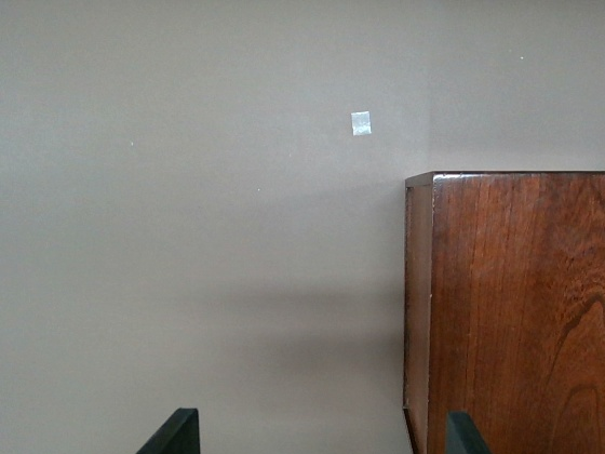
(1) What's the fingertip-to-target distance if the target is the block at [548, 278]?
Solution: 297 mm.
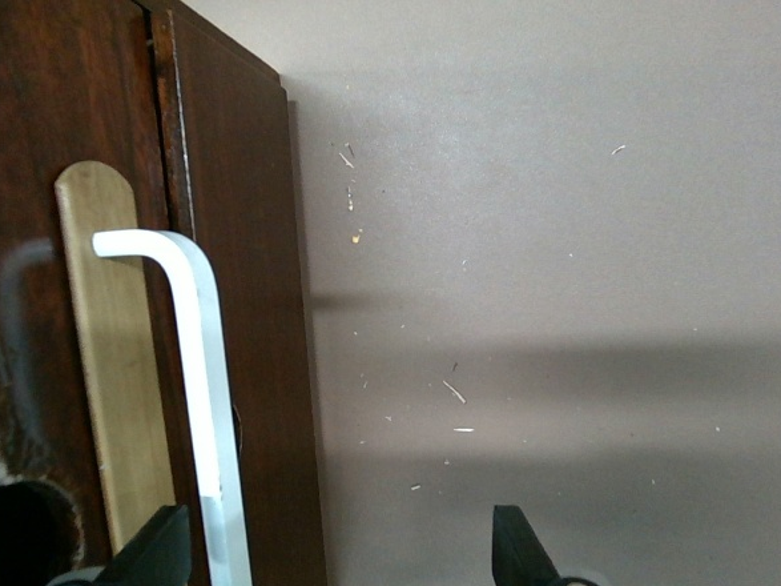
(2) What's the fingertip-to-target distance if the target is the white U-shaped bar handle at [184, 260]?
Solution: 93 mm.
